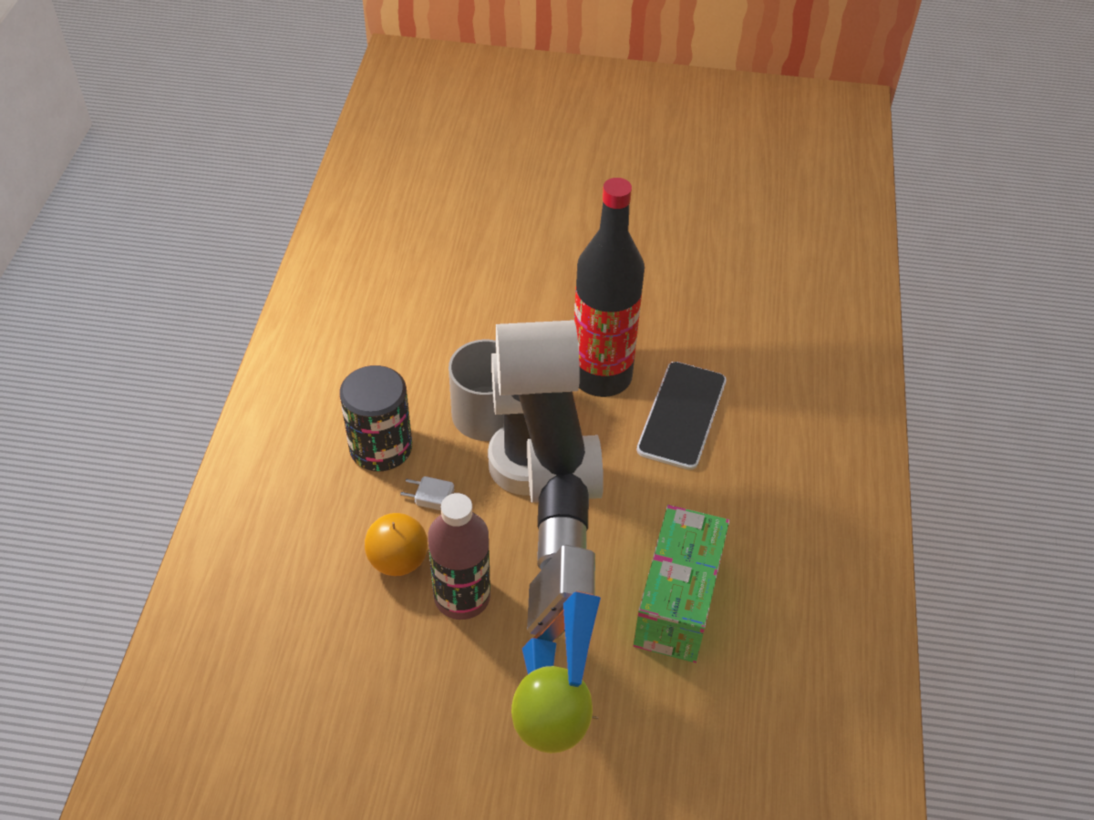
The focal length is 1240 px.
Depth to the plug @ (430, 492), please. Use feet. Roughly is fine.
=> 5 ft.
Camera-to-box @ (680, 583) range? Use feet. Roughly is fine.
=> 4 ft.
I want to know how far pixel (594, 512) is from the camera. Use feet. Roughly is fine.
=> 5 ft.
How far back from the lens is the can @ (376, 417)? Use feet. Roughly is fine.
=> 4 ft.
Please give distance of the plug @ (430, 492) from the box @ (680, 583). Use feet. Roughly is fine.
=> 1 ft.
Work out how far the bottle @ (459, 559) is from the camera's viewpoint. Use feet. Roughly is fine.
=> 4 ft.
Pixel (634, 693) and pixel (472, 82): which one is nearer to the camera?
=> Pixel (634, 693).
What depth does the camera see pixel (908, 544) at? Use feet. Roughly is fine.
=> 5 ft.
